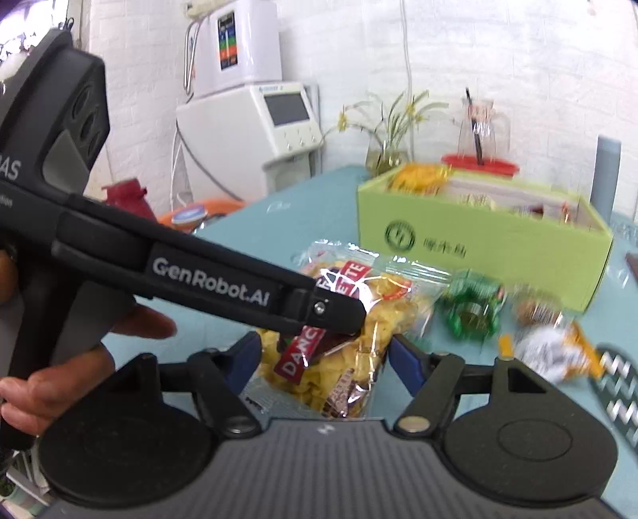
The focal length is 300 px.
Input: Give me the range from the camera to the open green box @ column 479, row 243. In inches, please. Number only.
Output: 10.5
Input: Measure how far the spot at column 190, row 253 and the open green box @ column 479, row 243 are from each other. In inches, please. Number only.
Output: 10.7
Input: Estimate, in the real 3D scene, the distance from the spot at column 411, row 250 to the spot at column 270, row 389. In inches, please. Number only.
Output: 9.1
